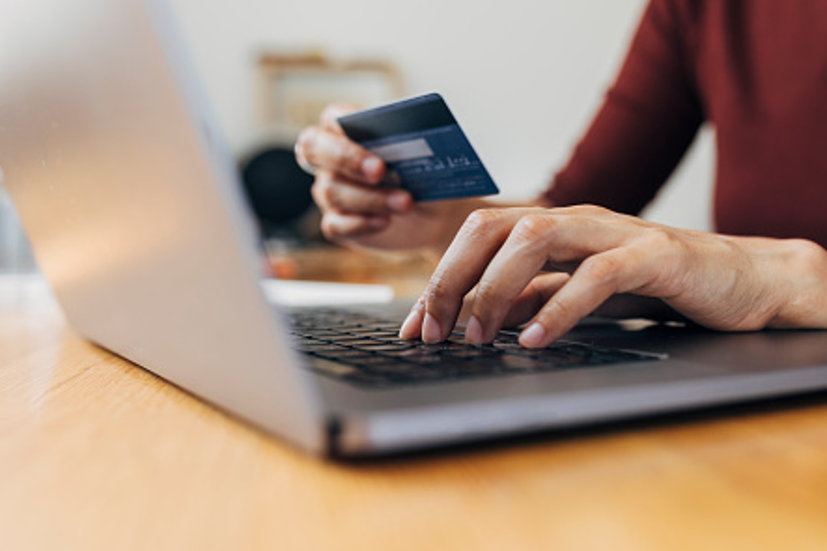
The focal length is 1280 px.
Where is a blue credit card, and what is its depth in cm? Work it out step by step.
Pixel: (420, 148)
Endpoints: (357, 113), (495, 193)
Span in pixels = sqrt((495 - 357)^2 + (193 - 113)^2) = 160 px
Actual span ≈ 8.6 cm
Depth = focal length * actual span / span in pixels = 1280 * 8.6 / 160 = 68.8 cm
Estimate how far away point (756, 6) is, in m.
1.026
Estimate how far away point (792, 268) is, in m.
0.620
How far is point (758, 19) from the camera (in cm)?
102.2
